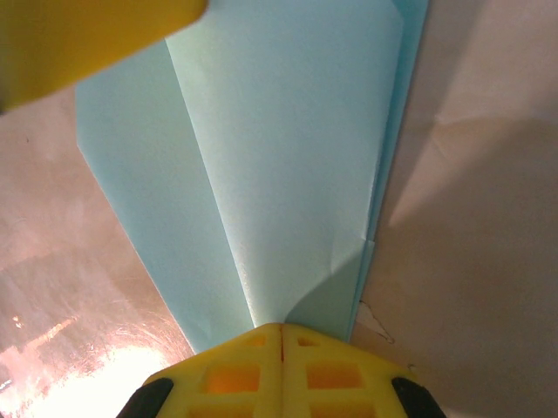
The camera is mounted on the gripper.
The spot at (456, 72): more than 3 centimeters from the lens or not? Yes.
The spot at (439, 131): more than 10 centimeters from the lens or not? No.
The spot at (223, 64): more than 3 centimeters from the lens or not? Yes.
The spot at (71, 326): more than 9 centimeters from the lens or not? Yes.
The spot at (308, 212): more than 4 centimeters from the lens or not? Yes.
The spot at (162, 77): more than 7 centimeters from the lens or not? Yes.
